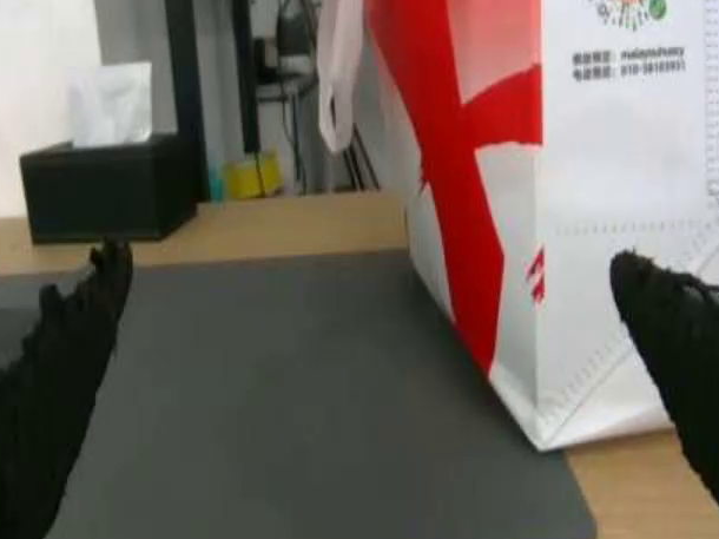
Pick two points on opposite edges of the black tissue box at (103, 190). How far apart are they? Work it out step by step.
Real span ~ 22.9 cm
Edge pixels: (25, 197), (195, 183)
Apparent span = sqrt((195 - 25)**2 + (197 - 183)**2) = 171 px
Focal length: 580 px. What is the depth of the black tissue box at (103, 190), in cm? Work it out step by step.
Distance = focal length * real span / apparent span = 580 * 22.9 / 171 = 77.7 cm
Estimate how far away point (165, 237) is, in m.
0.773
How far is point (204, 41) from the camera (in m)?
1.189
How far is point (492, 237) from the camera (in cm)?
32.9
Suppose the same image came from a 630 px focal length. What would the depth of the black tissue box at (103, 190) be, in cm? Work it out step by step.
Distance = focal length * real span / apparent span = 630 * 22.9 / 171 = 84.4 cm
